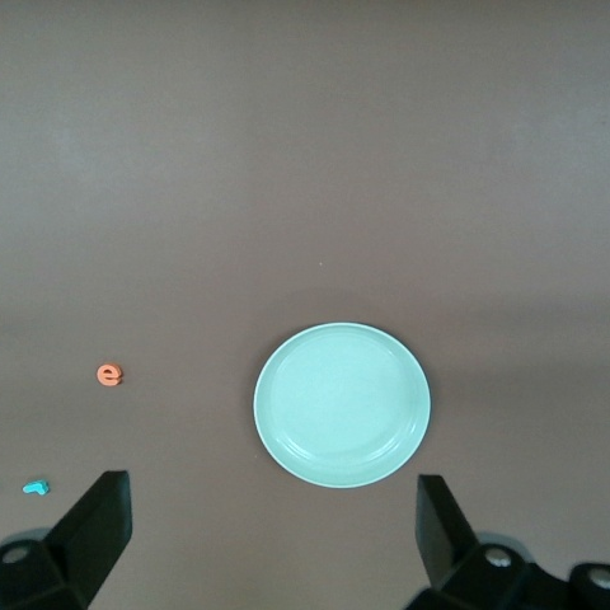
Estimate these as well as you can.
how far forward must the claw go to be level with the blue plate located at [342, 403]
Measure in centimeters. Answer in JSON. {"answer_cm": 39.9}
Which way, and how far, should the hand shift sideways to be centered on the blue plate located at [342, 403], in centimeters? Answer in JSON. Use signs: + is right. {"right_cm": 5.2}
